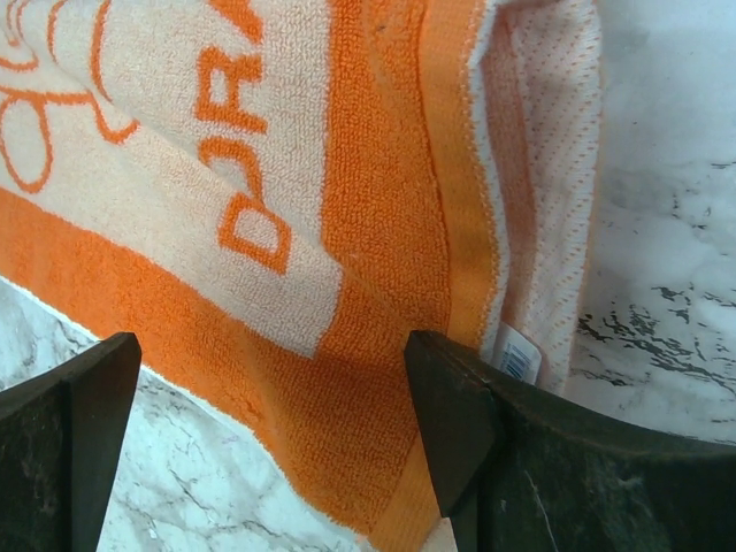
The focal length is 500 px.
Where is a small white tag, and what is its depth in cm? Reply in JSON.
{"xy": [514, 351], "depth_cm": 13.0}
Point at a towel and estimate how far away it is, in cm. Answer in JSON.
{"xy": [274, 181], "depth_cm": 15.7}
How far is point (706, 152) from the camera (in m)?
0.115
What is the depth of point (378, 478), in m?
0.155
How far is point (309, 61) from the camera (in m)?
0.140
